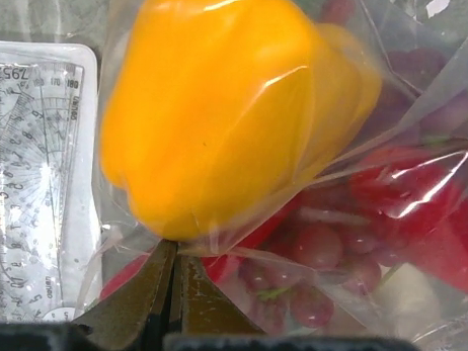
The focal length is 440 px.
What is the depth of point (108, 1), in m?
0.17
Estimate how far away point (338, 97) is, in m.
0.12
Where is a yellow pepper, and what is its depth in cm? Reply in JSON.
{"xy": [246, 91], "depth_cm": 10.7}
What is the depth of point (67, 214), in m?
0.20
